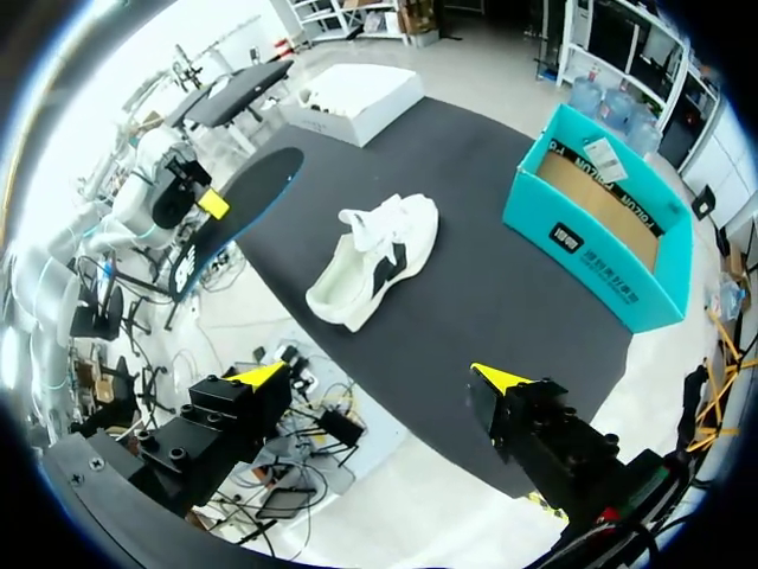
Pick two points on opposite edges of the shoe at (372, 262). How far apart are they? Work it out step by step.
Real size ≈ 24.0 cm
Endpoints: (346, 327), (399, 197)
Size in the image = √((399 - 346)² + (327 - 197)²) = 140 px
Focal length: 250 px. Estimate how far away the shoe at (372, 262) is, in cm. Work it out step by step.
Depth = focal length × real size / size in the image = 250 × 24.0 / 140 = 42.9 cm
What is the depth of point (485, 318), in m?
0.407
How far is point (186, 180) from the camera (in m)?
0.254
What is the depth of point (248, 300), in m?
1.472
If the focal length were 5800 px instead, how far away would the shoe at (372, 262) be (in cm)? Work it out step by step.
Depth = focal length × real size / size in the image = 5800 × 24.0 / 140 = 994.3 cm
